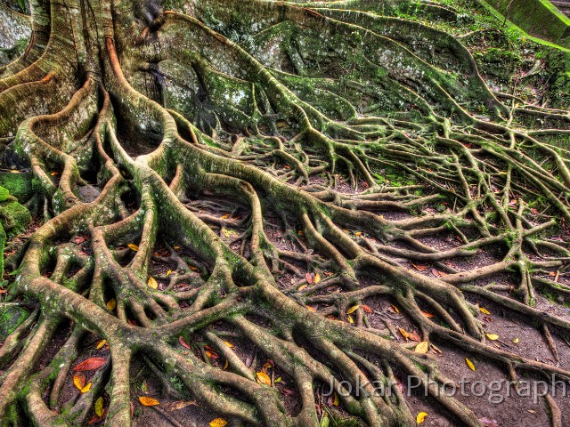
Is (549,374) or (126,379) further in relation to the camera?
(549,374)

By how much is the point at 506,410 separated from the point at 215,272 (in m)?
2.69

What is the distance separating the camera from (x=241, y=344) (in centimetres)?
290

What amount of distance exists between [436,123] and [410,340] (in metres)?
4.86

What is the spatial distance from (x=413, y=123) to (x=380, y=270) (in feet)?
13.8

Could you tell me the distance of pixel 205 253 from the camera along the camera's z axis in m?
3.50

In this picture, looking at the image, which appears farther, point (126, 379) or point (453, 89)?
point (453, 89)

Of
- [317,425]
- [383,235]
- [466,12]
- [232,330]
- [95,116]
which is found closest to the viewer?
[317,425]

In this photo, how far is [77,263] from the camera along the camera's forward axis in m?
3.17

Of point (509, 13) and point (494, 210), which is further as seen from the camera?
point (509, 13)

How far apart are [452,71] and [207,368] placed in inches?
330

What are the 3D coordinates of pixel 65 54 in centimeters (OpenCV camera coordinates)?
(-316, -229, 477)

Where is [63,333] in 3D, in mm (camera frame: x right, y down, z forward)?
(-1834, 993, 2741)

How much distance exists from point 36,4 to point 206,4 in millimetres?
2982

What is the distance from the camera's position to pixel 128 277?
9.70 ft

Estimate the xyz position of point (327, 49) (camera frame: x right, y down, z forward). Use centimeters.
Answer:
(93, -364, 740)

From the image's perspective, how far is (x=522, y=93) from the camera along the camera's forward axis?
766cm

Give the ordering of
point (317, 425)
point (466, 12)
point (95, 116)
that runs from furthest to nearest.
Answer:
point (466, 12)
point (95, 116)
point (317, 425)

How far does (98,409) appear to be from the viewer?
2277 mm

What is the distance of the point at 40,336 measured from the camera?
8.21ft

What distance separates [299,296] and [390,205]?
2.23 metres

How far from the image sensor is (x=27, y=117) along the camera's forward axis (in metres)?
4.30

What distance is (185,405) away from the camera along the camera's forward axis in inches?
94.9
